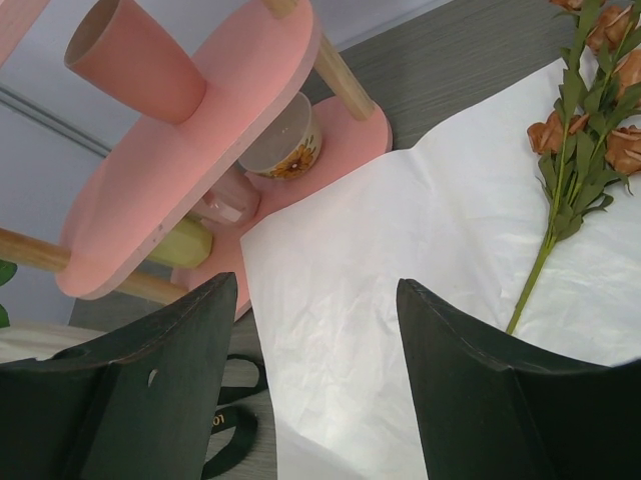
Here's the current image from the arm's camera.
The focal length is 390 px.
Input: Judging by depth only, is pixel (35, 76) nearer to the viewer than pixel (202, 143)? (yes/no)
Output: No
Input: Estimate the true distance between pixel (35, 76) and pixel (443, 137). (in centimetres) Roughly is fine. Just the number.
Output: 77
Input: What's the depth of pixel (405, 62) in this frame? (in centimetres) Roughly is fine. Just the number.
Output: 52
